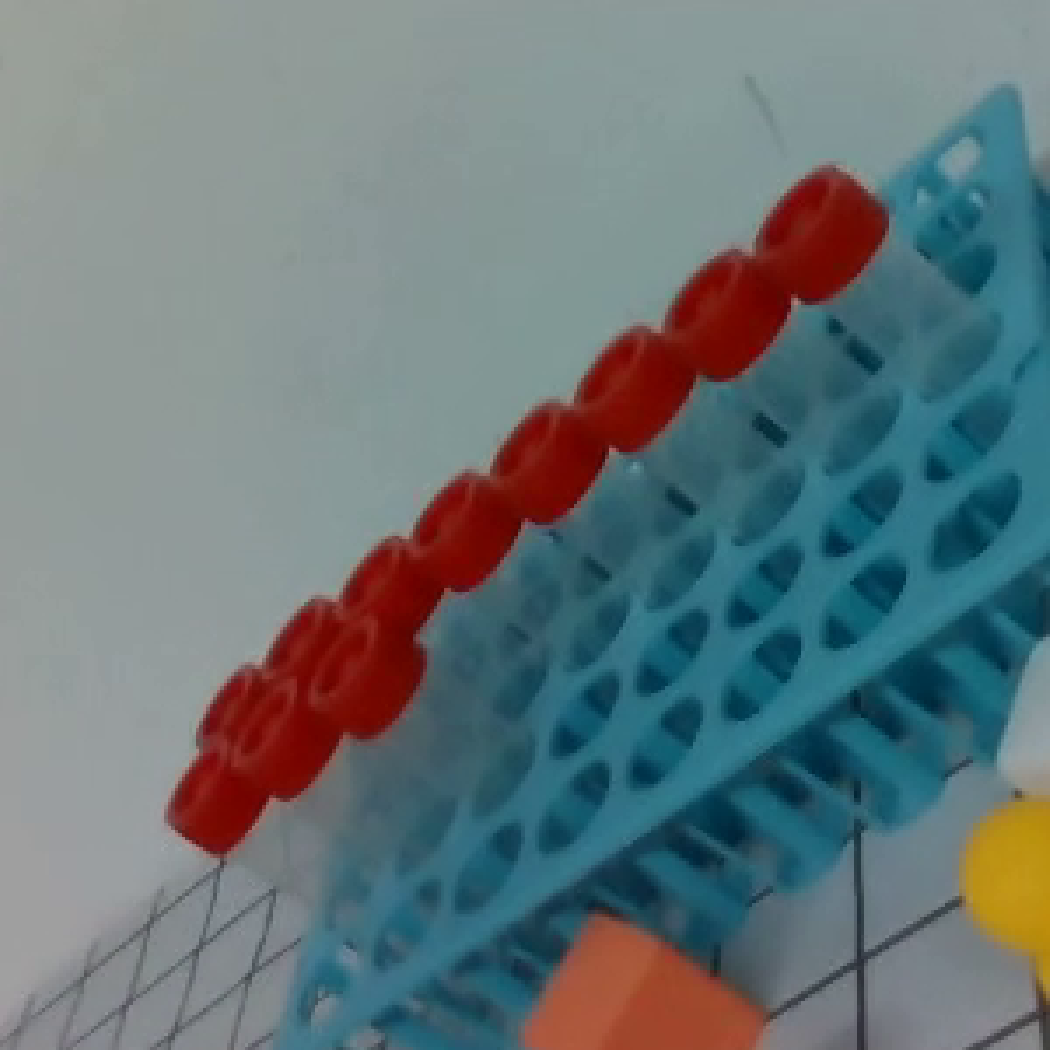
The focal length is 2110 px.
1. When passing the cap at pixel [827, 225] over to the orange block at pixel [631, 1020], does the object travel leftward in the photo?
yes
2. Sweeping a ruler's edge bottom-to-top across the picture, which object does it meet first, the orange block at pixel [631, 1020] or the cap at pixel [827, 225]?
the orange block
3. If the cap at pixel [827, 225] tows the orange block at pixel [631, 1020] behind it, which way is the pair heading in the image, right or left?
right
